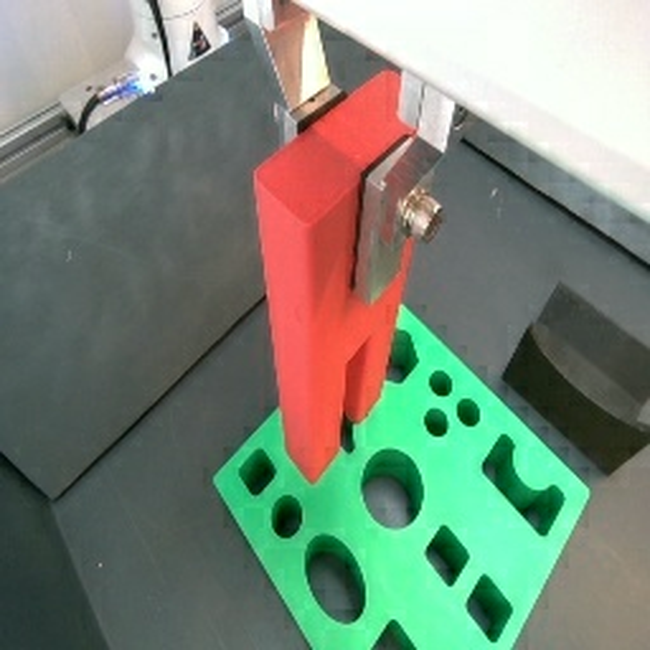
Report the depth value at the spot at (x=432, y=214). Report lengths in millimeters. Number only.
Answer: 116
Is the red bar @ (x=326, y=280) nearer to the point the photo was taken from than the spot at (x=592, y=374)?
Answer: yes
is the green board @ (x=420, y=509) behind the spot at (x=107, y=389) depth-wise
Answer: no
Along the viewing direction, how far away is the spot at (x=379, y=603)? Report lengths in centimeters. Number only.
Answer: 30.1
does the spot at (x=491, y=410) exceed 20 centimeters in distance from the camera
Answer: yes
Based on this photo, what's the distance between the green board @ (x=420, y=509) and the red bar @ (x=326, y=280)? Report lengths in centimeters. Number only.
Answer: 25.3
